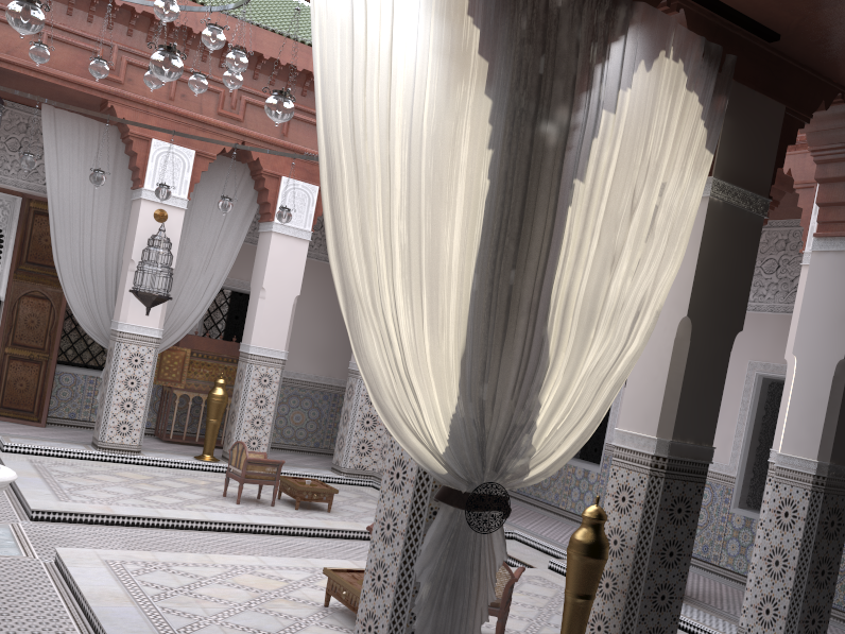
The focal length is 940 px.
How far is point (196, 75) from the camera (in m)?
3.849
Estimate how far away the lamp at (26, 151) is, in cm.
455.2
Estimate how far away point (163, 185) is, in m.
4.730
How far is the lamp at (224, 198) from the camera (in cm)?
481.4
